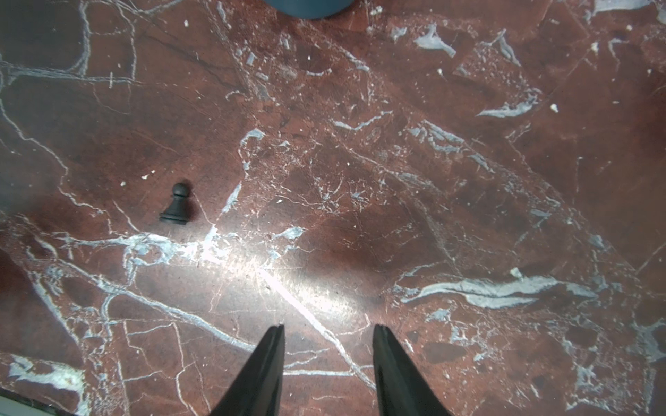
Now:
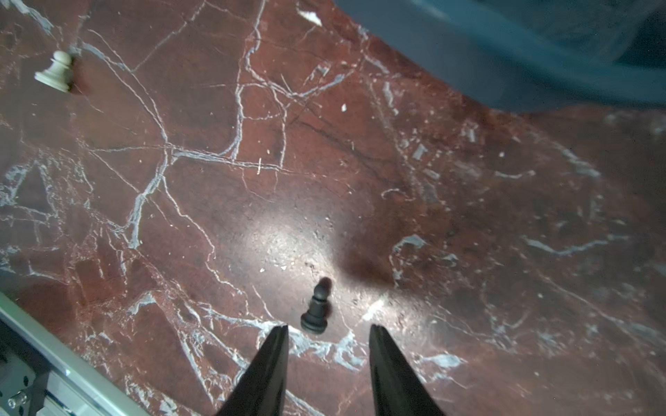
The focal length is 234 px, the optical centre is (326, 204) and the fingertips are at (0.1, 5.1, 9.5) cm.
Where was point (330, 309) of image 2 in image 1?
[193, 210]
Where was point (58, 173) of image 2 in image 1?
out of view
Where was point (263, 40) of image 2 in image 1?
out of view
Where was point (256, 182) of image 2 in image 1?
[108, 96]
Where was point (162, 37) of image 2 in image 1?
out of view
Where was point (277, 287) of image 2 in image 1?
[140, 198]
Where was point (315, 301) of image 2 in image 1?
[174, 197]
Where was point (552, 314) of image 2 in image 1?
[357, 177]
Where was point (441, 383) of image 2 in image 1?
[291, 253]
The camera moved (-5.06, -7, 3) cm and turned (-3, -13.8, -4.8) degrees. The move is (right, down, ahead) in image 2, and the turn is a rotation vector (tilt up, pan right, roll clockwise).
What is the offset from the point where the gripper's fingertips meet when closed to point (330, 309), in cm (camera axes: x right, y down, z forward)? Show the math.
Match in image 1: (193, 210)
Lens distortion: small
Without the rotation = (193, 210) rotated by (3, 13.8, 4.8) degrees = (260, 190)
Parallax in y = 190 − 309 = -119 px
Pixels from centre = 190 − 204 = -14 px
Depth = (focal length × move down − pixels from centre × move ahead) / parallax = (234 × (-7) − (-14) × 3) / (-119) = (-1638 − (-42)) / (-119) = -1596 / (-119) = 13.4 cm
Right of the camera ≈ 0.2 cm
Down from the camera ≈ 5.6 cm
Offset = (right, down, depth) − fingertips = (0.2, 5.6, 13.4) − (0.1, 5.1, 9.5) = (0.1, 0.5, 3.9) cm
Between the fingers? no
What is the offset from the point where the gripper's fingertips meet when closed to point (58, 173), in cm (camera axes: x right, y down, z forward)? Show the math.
Match in image 1: out of view, so can't triangulate
Estimated depth ≈ 18.6 cm
Right of the camera ≈ -21.4 cm
Down from the camera ≈ -2.3 cm
Offset = (right, down, depth) − fingertips = (-21.4, -2.3, 18.6) − (0.1, 5.1, 9.5) = (-21.5, -7.4, 9.1) cm
Between the fingers? no
